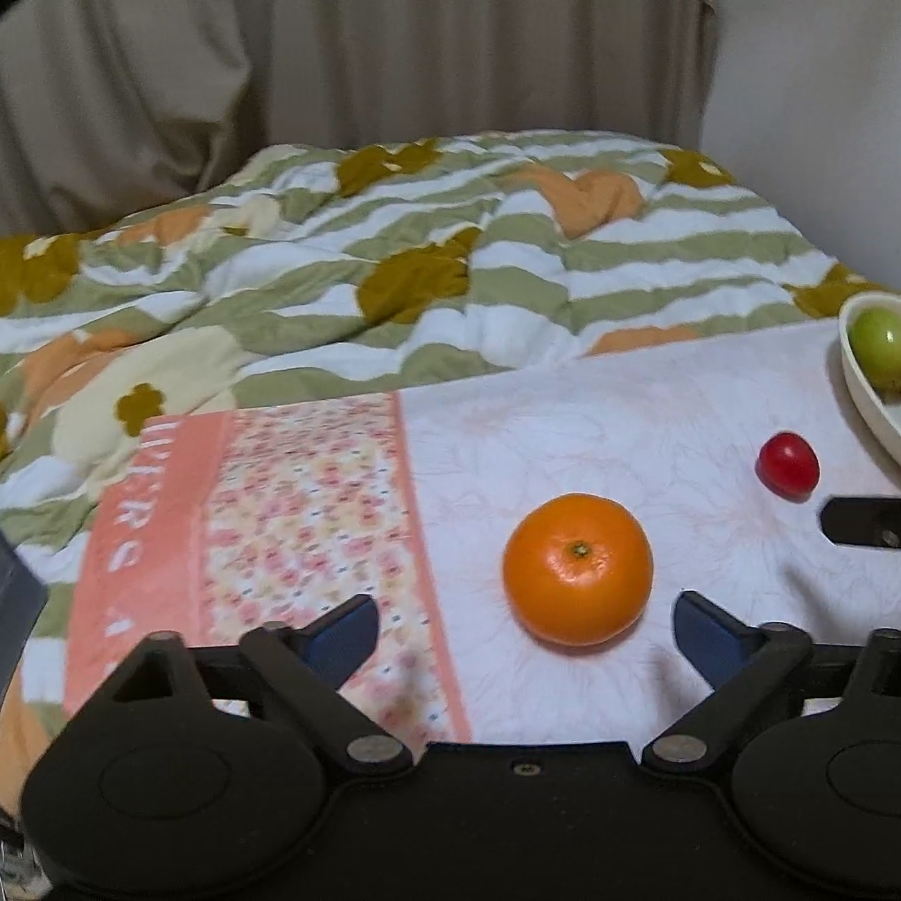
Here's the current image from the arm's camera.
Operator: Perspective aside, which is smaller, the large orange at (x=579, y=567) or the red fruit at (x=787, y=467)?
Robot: the red fruit
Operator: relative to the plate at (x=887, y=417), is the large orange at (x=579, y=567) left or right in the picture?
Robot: left
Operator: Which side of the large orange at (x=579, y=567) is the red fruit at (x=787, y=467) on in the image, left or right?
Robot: right
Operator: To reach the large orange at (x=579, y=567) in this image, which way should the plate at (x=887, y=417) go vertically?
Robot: down
